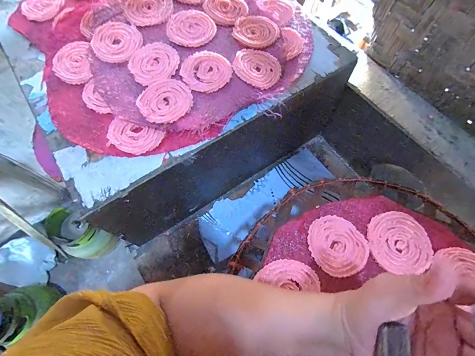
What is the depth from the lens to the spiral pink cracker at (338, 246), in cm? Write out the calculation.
Opposite edges: (334, 215), (334, 277)
Physical size across the line of sight: about 8.5 cm
Size in pixels = 277 - 215 = 62 px
Focal length: about 250 px
Depth = focal length * physical size / size in pixels = 250 * 8.5 / 62 = 34.3 cm
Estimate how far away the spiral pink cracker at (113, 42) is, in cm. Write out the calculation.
Opposite edges: (90, 42), (142, 42)
Physical size across the line of sight: about 9.4 cm
Size in pixels = 142 - 90 = 52 px
Depth = focal length * physical size / size in pixels = 250 * 9.4 / 52 = 45.2 cm
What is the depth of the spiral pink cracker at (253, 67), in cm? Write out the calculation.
Opposite edges: (232, 68), (281, 68)
Physical size across the line of sight: about 8.4 cm
Size in pixels = 281 - 232 = 49 px
Depth = focal length * physical size / size in pixels = 250 * 8.4 / 49 = 42.9 cm
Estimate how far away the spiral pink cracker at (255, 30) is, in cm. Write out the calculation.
Opposite edges: (231, 32), (279, 32)
Physical size across the line of sight: about 9.0 cm
Size in pixels = 279 - 231 = 48 px
Depth = focal length * physical size / size in pixels = 250 * 9.0 / 48 = 46.9 cm
